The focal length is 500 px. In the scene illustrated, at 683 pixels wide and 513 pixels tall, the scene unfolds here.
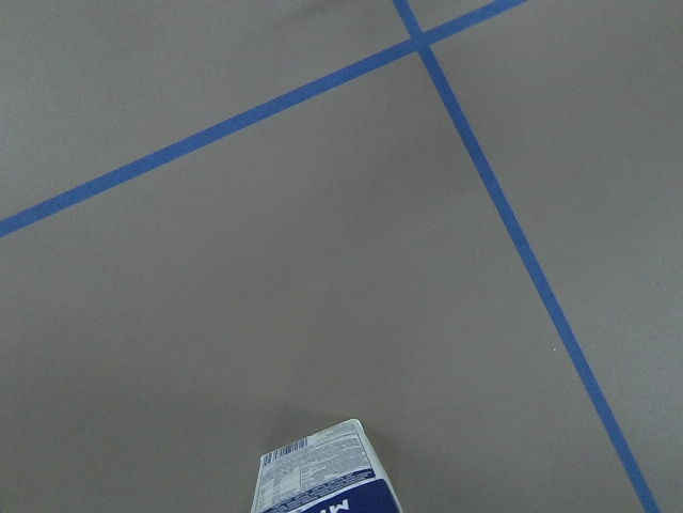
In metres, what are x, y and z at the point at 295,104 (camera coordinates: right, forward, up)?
(-0.033, 0.352, 0.110)

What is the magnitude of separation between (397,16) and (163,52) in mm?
169

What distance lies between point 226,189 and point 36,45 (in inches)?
6.36

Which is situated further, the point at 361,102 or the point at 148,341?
the point at 361,102

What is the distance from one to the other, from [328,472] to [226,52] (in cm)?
28.2

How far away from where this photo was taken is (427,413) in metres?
0.35

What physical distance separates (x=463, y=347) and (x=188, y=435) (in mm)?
198

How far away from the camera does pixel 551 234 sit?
1.195ft

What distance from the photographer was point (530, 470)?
13.91 inches

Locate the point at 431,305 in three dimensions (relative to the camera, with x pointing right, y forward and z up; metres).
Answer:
(0.064, 0.353, -0.033)

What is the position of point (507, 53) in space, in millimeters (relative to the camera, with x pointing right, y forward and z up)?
(123, 369, 153)

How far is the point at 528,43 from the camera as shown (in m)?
0.37

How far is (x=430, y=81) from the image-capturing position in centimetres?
36.2

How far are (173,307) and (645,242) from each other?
346 millimetres

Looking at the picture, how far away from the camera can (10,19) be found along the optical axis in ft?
1.10

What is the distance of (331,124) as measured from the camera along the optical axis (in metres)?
0.35

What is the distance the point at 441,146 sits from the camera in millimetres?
360

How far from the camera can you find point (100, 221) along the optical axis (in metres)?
0.33

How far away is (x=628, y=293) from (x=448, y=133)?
7.02 inches

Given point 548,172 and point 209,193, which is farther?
point 548,172
